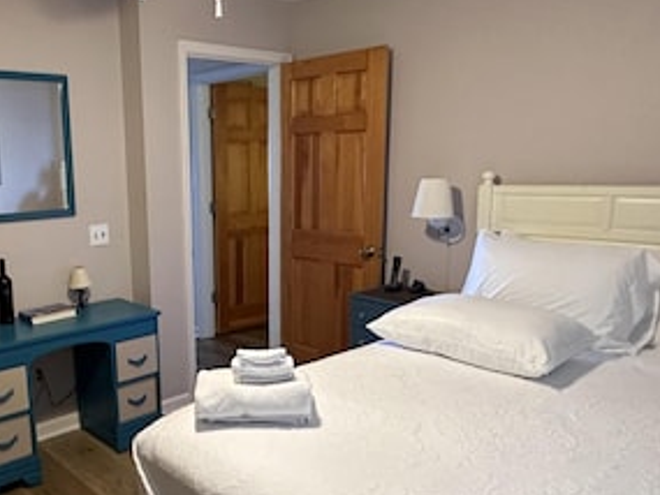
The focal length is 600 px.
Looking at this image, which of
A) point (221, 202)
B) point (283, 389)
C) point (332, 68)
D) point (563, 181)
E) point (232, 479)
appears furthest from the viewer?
point (221, 202)

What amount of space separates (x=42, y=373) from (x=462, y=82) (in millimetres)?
2582

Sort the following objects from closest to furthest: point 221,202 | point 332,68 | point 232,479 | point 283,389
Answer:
1. point 232,479
2. point 283,389
3. point 332,68
4. point 221,202

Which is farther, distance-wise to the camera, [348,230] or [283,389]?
[348,230]

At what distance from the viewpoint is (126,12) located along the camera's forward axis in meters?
2.98

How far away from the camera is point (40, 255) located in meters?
2.81

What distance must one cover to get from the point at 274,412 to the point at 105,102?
213 cm

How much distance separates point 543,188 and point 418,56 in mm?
951

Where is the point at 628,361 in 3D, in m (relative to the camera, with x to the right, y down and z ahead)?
(1.00, 0.41, 2.28)

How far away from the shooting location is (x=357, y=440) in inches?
60.7

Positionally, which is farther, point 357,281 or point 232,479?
point 357,281

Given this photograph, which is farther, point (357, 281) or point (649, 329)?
point (357, 281)

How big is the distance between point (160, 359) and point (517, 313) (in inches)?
75.7

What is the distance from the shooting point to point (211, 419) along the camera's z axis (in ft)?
5.25

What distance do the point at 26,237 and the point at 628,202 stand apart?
267 centimetres

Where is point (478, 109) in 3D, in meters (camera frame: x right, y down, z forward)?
(0.67, -0.65, 3.10)

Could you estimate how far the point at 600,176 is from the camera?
280 cm

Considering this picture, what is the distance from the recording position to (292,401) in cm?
162

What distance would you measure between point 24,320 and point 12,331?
140mm

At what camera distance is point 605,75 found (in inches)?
108

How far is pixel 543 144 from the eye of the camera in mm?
2933

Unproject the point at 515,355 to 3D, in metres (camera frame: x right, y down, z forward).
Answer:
(0.58, 0.36, 2.08)

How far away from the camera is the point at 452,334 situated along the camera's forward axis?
2232mm
